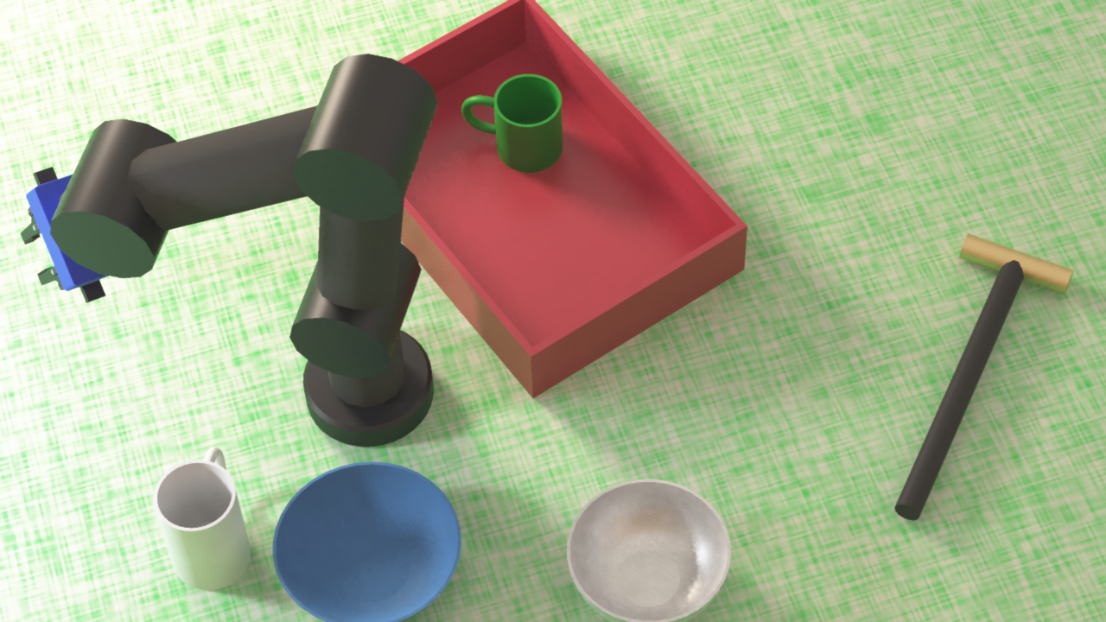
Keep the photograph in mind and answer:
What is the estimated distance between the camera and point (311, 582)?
231.1 cm

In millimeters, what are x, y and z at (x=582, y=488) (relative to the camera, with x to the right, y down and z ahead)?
(28, 169, 2376)

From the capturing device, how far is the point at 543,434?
2410 mm

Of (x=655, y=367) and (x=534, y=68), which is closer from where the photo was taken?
(x=655, y=367)

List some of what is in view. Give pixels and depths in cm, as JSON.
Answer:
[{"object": "bowl", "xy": [366, 543], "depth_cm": 234.3}, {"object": "hammer", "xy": [975, 357], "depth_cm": 241.9}]

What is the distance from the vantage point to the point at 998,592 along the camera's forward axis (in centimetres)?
230.4

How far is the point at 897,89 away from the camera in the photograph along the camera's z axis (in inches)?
103.92

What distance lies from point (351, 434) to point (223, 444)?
12.9cm

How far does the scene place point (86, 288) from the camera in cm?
230.3

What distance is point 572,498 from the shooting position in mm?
2369

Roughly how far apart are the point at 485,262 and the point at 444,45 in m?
0.243

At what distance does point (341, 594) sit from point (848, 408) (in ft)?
1.713

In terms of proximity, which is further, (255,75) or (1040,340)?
(255,75)

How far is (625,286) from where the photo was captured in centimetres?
250.2

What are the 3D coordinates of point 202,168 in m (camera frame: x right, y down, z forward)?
(-0.296, -0.121, 2.112)

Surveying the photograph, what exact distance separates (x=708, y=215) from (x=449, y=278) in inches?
10.53

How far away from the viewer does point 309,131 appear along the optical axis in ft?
6.767

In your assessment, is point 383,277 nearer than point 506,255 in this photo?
Yes
